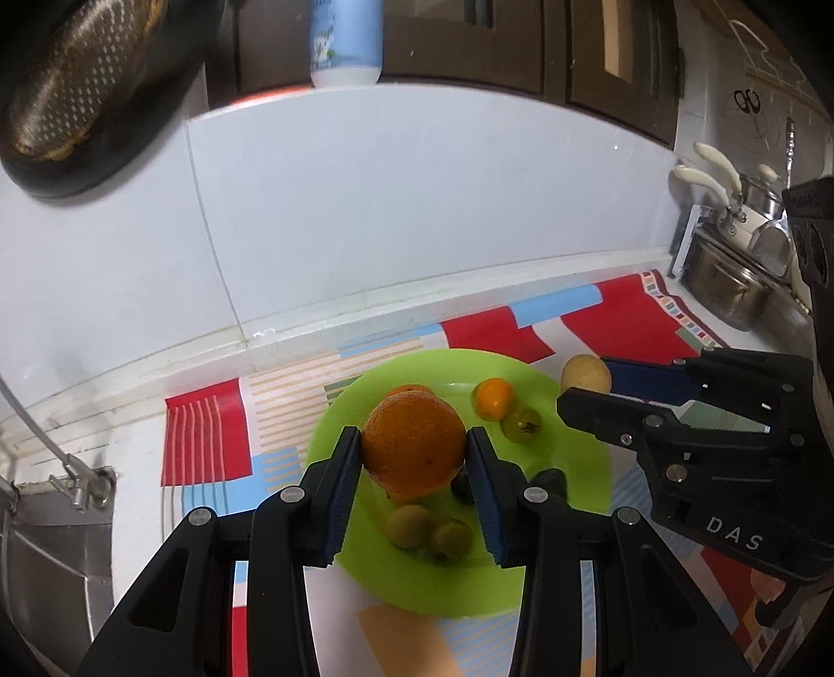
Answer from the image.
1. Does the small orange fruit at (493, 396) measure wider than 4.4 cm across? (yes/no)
No
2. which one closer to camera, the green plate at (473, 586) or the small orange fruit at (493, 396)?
The green plate
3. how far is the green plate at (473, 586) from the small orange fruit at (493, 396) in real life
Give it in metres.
0.138 m
